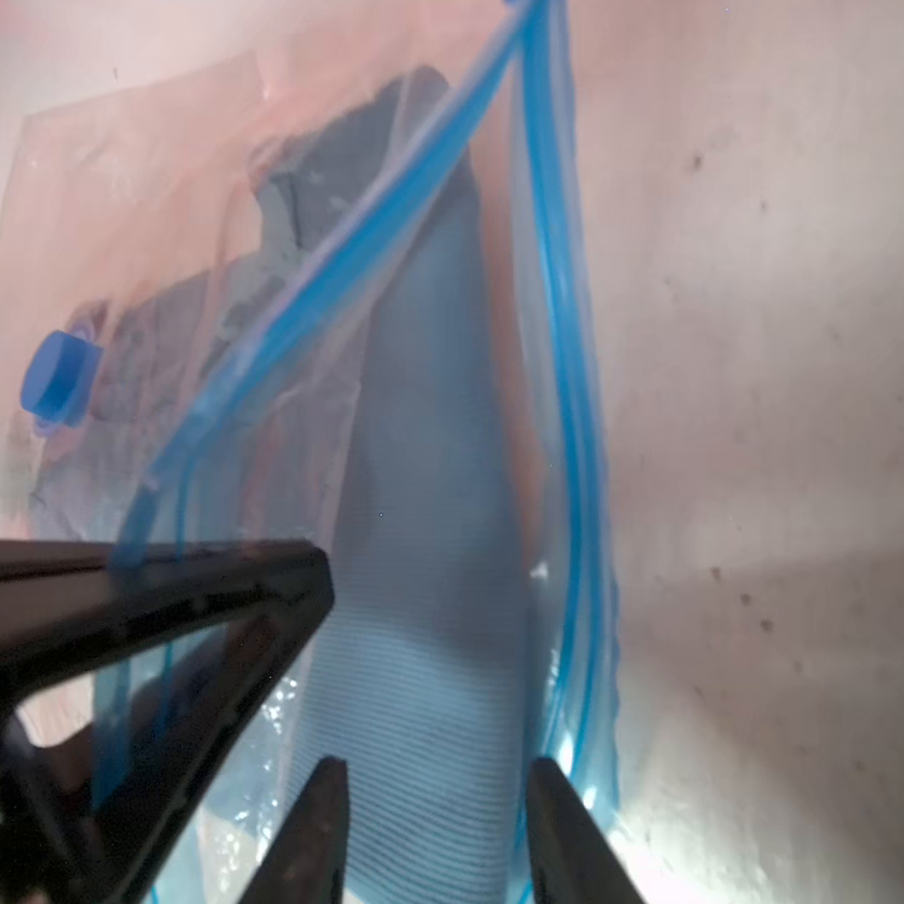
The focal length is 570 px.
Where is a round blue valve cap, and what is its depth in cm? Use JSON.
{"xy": [57, 384], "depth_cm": 23.4}
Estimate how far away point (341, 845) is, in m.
0.08
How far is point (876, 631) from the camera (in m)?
0.09
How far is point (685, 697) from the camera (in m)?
0.11
